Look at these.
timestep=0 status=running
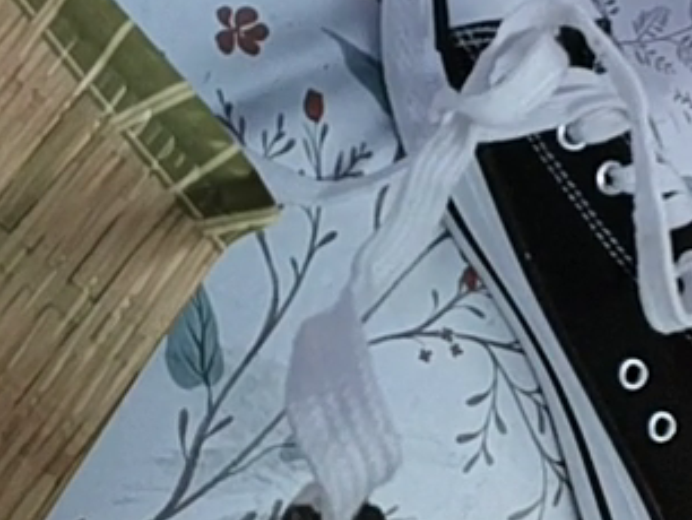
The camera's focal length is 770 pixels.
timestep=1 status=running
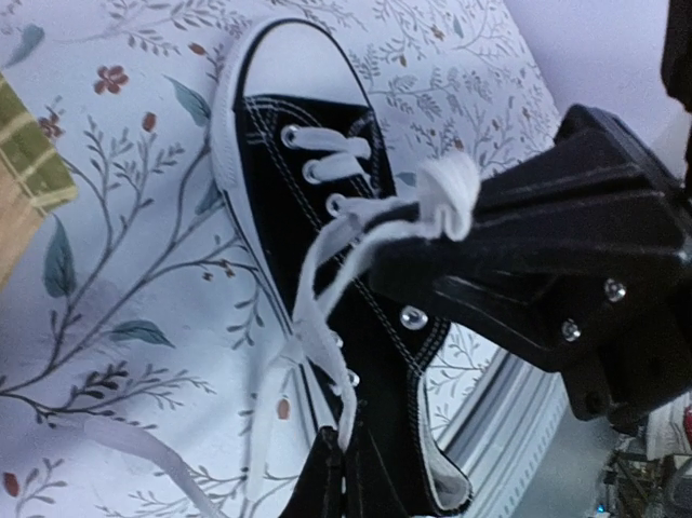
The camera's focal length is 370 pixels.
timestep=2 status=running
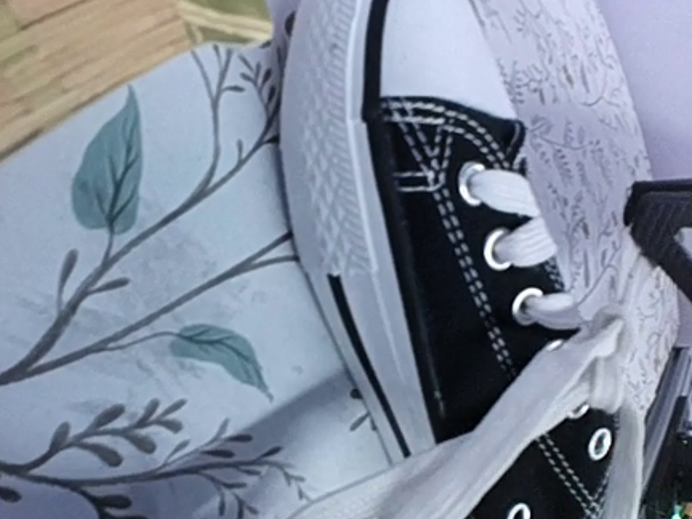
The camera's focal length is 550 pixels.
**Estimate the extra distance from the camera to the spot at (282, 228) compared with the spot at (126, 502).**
4.0 cm.

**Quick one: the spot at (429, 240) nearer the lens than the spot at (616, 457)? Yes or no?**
Yes.

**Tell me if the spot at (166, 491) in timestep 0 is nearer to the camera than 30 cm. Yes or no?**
Yes.

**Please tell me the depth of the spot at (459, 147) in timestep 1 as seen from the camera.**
27.7 cm.

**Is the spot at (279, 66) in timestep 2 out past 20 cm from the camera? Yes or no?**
No.

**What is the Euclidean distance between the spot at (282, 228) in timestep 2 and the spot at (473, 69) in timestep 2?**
6.1 cm.

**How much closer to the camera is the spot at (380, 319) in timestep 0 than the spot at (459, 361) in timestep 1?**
4.1 cm.

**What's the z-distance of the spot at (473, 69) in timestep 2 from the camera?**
12.8 cm.

